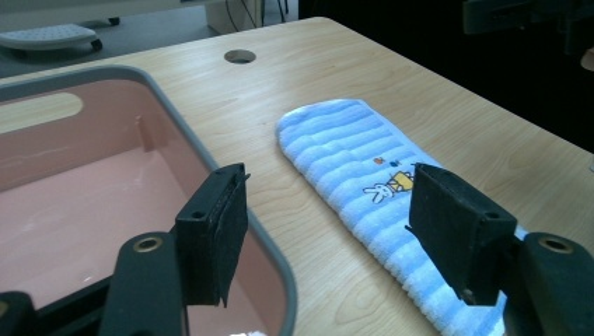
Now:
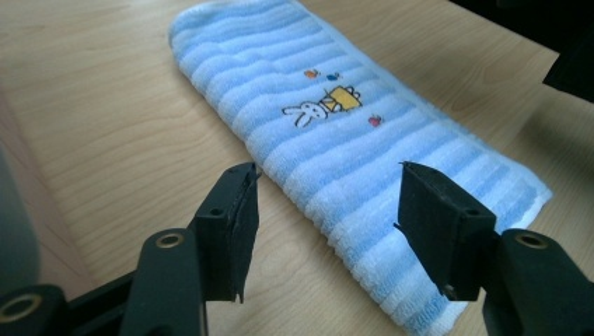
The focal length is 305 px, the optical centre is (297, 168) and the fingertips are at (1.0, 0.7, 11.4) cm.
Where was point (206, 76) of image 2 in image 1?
[307, 161]
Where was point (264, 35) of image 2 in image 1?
[341, 128]
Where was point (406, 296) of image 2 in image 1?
[461, 325]
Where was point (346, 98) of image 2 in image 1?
[405, 181]
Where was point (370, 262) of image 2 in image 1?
[434, 302]
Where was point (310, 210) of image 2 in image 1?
[389, 264]
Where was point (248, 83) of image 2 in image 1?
[338, 168]
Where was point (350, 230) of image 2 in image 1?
[419, 279]
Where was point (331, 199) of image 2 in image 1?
[405, 257]
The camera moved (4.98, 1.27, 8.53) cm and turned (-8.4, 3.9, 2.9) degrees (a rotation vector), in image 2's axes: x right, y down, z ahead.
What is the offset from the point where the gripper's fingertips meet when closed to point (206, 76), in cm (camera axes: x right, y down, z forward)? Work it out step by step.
Same point in image 1: (307, 161)
Lens distortion: small
With the camera's turn undone = (307, 161) rotated by (8.4, -3.9, -2.9) degrees = (285, 116)
Shift in x = 285 - 206 = 79 px
Pixels from centre = 285 - 297 = -12 px
Depth = (focal length * move right - pixels from centre * move ahead) / shift = (305 * 4.98 - (-12) * 8.53) / 79 = (1518.9 - (-102.36)) / 79 = 1621.26 / 79 = 20.5 cm
Right of the camera = (x - centre x) * depth / focal length = (206 - 297) * 20.5 / 305 = -6.1 cm
Down from the camera = (y - centre y) * depth / focal length = (76 - 168) * 20.5 / 305 = -6.2 cm
From the fingertips = (right, down, depth) - fingertips = (-6.1, -6.2, 20.5) - (1.0, 0.7, 11.4) = (-7.1, -6.9, 9.1) cm
Between the fingers? no
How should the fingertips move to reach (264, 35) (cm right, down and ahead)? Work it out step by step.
Same point in image 1: (341, 128)
Lens distortion: small
With the camera's turn undone = (341, 128) rotated by (8.4, -3.9, -2.9) degrees = (318, 80)
Shift in x = 318 - 264 = 54 px
Pixels from centre = 318 - 297 = 21 px
Depth = (focal length * move right - pixels from centre * move ahead) / shift = (305 * 4.98 - 21 * 8.53) / 54 = (1518.9 - 179.13) / 54 = 1339.77 / 54 = 24.8 cm
Right of the camera = (x - centre x) * depth / focal length = (264 - 297) * 24.8 / 305 = -2.7 cm
Down from the camera = (y - centre y) * depth / focal length = (35 - 168) * 24.8 / 305 = -10.8 cm
From the fingertips = (right, down, depth) - fingertips = (-2.7, -10.8, 24.8) - (1.0, 0.7, 11.4) = (-3.7, -11.5, 13.4) cm
Between the fingers? no
